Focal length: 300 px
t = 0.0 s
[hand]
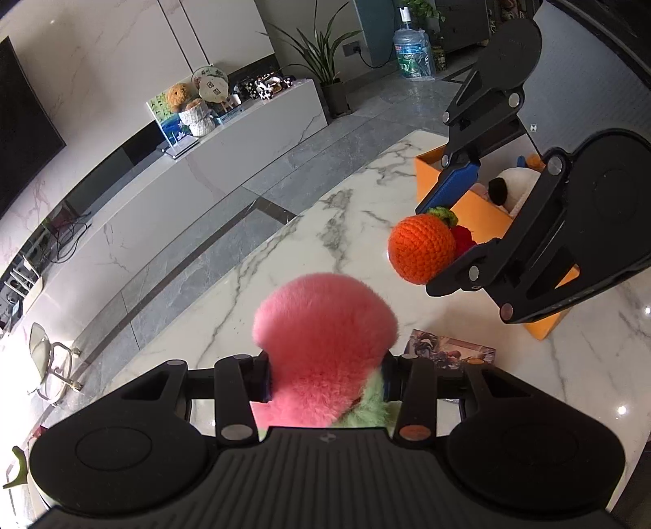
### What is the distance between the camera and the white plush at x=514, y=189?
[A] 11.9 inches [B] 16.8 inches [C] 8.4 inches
A

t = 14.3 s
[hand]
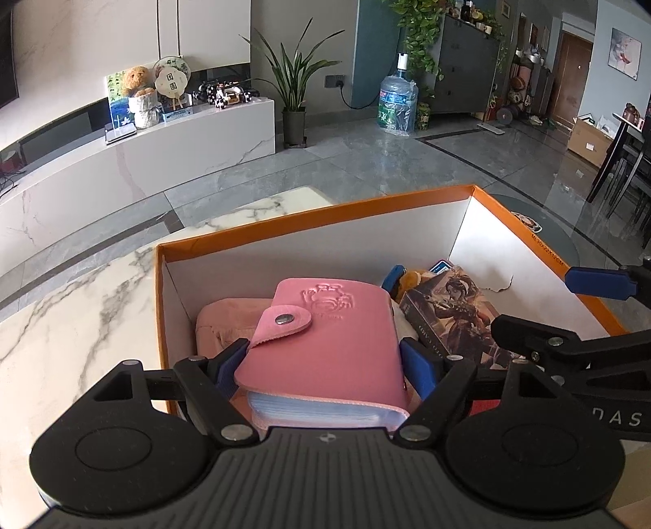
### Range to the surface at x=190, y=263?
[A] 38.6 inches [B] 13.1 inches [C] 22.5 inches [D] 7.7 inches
D

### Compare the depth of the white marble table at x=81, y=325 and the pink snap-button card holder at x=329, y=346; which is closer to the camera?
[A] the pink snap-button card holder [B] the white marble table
A

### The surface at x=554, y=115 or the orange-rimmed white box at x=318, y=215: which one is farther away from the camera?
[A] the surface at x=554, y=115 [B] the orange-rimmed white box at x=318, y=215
A

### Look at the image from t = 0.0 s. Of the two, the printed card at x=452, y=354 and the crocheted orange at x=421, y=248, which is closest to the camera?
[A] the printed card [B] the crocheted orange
B

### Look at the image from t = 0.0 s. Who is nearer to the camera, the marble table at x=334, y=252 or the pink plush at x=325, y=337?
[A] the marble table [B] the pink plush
B

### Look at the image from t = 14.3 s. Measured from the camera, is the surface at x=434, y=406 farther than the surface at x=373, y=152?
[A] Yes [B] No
B

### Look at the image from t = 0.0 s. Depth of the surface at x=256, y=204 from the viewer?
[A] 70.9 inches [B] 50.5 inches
B

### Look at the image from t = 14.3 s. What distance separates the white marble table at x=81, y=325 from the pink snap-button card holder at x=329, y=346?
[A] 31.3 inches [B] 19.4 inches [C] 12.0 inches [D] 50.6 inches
C

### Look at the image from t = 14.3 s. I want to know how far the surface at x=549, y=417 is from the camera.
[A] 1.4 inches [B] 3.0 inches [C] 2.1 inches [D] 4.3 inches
C

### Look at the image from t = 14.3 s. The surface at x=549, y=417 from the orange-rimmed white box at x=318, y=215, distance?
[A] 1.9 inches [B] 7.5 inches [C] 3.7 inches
B

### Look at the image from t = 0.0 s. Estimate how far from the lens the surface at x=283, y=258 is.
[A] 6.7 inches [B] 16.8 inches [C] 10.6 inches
B

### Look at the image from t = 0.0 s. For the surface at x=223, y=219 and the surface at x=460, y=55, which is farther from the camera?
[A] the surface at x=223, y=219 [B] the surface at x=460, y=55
B

